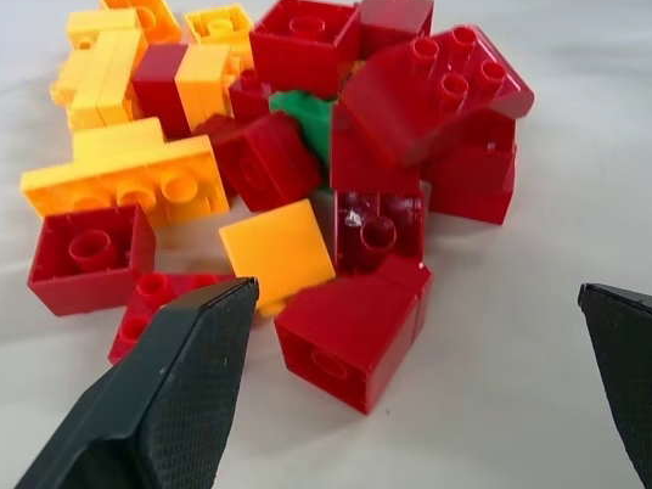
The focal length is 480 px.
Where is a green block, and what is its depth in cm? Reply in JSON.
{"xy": [310, 112], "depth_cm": 17.9}
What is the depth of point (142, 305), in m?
0.148
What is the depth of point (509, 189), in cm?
17.9
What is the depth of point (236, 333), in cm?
9.0
